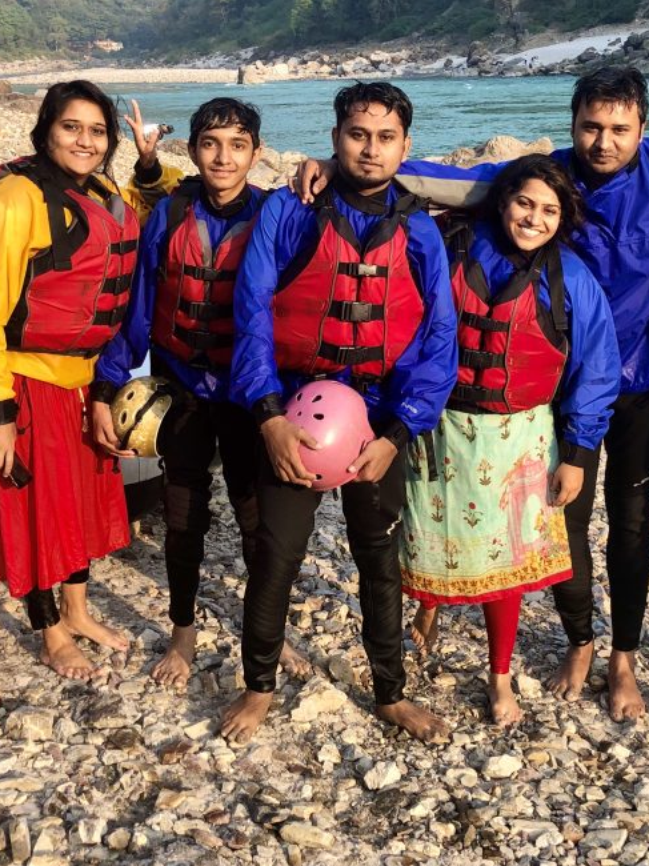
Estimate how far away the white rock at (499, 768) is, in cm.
299.2
